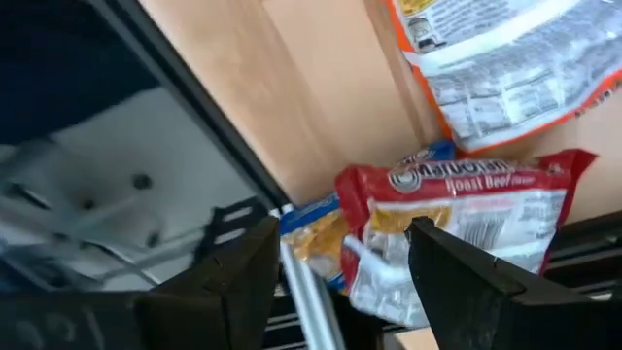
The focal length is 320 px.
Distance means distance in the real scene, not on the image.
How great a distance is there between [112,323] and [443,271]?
0.072 m

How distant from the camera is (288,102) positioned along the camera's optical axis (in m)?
0.165

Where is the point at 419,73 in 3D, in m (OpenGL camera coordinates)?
(0.050, 0.049, -0.145)

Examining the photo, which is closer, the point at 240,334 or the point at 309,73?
the point at 240,334

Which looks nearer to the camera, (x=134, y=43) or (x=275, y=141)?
(x=134, y=43)

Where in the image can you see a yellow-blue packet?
(316, 228)

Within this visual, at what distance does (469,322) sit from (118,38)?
7.37 inches

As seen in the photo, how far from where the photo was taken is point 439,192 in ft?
0.497

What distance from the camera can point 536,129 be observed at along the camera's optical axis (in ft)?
0.500

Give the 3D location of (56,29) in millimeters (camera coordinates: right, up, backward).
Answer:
(-130, 76, -159)

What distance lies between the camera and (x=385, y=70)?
0.150 m

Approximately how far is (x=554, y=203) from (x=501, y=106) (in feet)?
0.186

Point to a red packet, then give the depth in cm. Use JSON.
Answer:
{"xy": [466, 228], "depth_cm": 15.8}

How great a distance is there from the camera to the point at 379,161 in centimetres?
18.3

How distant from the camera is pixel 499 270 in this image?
0.066 m

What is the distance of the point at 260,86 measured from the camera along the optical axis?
0.160 m

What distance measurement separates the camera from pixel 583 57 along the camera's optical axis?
132 mm

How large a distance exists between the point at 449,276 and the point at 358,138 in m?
0.108
